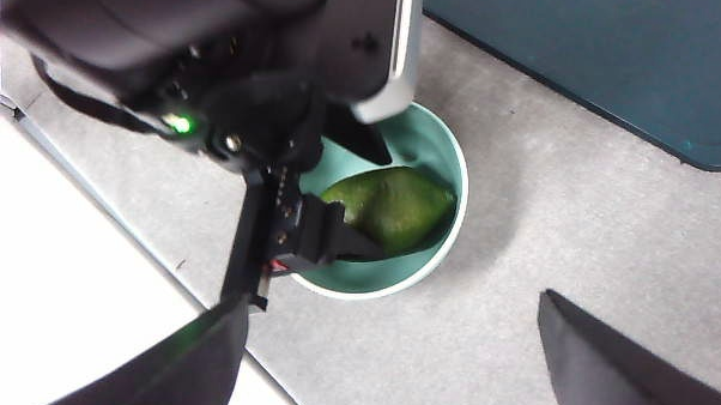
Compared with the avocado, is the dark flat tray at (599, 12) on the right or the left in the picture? right
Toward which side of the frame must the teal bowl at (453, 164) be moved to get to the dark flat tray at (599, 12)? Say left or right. right
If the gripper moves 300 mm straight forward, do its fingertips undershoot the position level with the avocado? no
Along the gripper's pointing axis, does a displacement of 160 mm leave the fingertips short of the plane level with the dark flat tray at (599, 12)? yes
